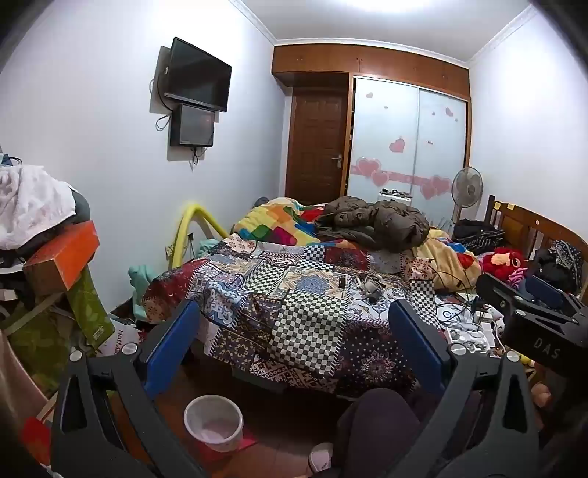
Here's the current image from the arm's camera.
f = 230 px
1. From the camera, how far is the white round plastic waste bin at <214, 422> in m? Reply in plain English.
About 0.58 metres.
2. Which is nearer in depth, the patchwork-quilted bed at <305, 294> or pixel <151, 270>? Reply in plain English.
That's the patchwork-quilted bed at <305, 294>.
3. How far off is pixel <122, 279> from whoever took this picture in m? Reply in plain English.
Looks like 1.04 metres.
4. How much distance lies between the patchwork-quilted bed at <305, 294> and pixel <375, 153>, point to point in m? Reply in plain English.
The distance is about 2.22 metres.
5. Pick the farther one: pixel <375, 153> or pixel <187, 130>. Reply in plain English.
Pixel <375, 153> is farther.
